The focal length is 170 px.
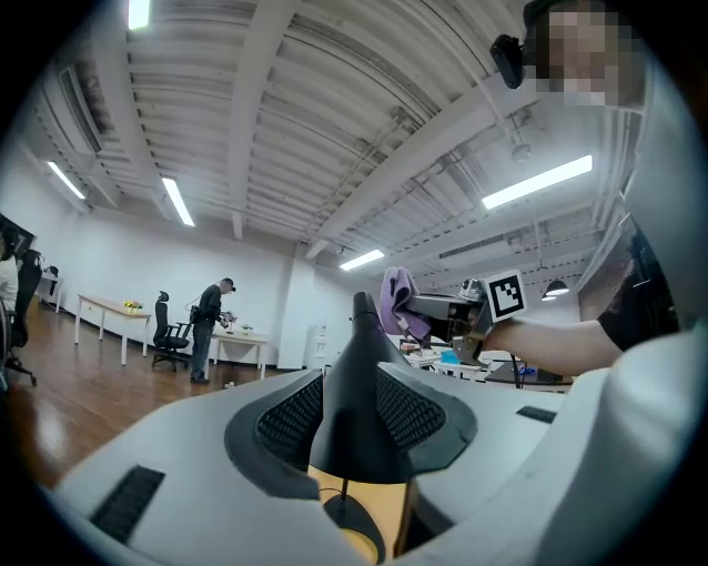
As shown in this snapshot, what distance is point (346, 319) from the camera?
4.23m

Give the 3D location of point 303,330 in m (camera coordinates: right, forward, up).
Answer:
(-1.117, 3.561, -1.051)

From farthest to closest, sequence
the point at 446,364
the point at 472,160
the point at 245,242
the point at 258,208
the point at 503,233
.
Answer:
1. the point at 245,242
2. the point at 258,208
3. the point at 503,233
4. the point at 446,364
5. the point at 472,160

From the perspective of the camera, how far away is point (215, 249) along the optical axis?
108.80 inches

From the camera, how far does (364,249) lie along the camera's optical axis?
151.27 inches

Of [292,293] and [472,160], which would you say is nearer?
[472,160]

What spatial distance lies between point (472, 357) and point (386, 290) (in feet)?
0.59

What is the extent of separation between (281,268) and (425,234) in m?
3.08

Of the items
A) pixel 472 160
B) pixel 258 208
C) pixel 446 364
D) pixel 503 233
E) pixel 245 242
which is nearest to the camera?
pixel 472 160

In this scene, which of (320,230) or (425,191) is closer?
(425,191)

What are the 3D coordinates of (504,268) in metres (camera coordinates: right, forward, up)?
(3.371, 3.055, 0.332)

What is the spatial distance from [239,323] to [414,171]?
3761 mm

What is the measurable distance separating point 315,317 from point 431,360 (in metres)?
2.57

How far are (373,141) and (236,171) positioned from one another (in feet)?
5.22

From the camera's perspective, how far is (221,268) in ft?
9.21

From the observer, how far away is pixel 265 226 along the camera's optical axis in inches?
125.65

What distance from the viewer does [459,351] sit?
9.40 inches

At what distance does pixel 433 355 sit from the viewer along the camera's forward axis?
2.43m

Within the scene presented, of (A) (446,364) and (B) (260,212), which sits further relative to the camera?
(B) (260,212)

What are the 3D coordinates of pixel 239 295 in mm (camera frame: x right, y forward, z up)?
(-2304, 2972, -260)

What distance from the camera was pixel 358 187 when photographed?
2.05m

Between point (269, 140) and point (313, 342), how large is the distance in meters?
3.53

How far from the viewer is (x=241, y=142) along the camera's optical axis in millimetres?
1200
